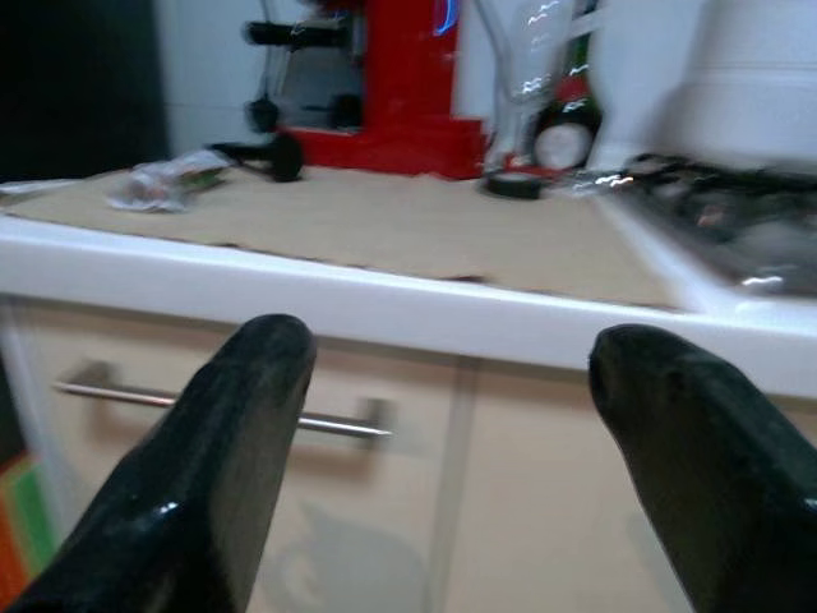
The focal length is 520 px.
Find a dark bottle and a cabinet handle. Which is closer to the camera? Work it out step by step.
Dark bottle: at (566, 128), depth ≈ 66.2 cm
Cabinet handle: at (92, 382), depth ≈ 32.1 cm
Depths: 32.1 < 66.2
Closer to the camera: cabinet handle
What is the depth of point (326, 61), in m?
0.783
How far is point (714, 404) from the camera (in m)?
0.068
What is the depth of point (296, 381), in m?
0.092
